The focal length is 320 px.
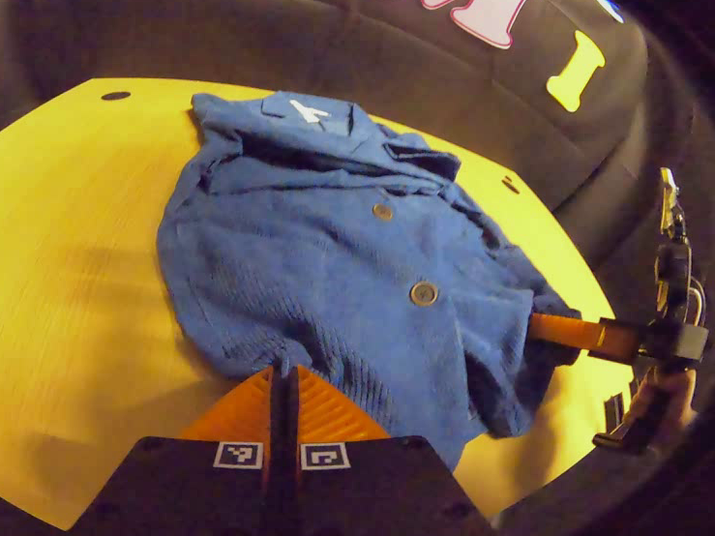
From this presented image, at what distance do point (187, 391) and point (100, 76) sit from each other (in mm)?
634

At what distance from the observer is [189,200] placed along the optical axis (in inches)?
7.67

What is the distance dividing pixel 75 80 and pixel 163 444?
0.695 m

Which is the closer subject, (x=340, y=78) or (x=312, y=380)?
(x=312, y=380)

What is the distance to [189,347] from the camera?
0.140 m

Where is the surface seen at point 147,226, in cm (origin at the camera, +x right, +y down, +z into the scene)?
(-14.4, -3.4, 17.7)

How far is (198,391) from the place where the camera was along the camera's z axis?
12.7 centimetres

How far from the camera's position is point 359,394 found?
5.52 inches

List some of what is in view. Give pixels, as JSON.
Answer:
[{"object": "yellow wood-grain tabletop", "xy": [30, 286]}, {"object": "blue ribbed-knit button-up cardigan", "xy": [332, 268]}]

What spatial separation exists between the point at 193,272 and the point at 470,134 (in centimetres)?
64.7

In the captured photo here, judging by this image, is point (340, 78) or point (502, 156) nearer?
point (340, 78)

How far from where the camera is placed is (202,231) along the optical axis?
176mm

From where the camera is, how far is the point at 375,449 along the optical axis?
0.071 m

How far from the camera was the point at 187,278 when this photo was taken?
15.7cm

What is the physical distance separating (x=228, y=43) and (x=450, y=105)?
0.429 meters

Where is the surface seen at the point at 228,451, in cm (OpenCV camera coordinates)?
(-3.0, 5.6, 6.3)

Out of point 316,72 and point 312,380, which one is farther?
point 316,72

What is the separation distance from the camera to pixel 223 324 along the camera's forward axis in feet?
0.483
